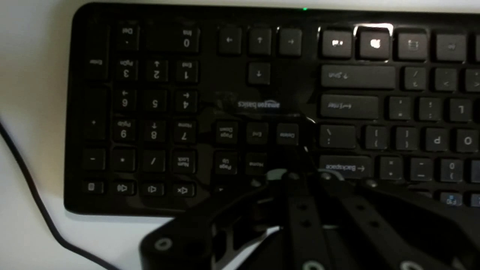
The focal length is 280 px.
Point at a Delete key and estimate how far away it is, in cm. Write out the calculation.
Pixel: (287, 134)
Edge pixels: (276, 134), (298, 134)
Apparent size = 298 - 276 = 22 px
Real size ≈ 1.4 cm
Depth = focal length × real size / apparent size = 280 × 1.4 / 22 = 17.8 cm
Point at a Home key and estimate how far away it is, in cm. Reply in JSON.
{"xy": [256, 164], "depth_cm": 17.3}
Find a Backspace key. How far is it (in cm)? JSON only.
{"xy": [344, 167], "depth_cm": 17.2}
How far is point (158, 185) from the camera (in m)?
0.173
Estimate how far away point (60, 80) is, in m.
0.192
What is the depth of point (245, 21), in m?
0.175
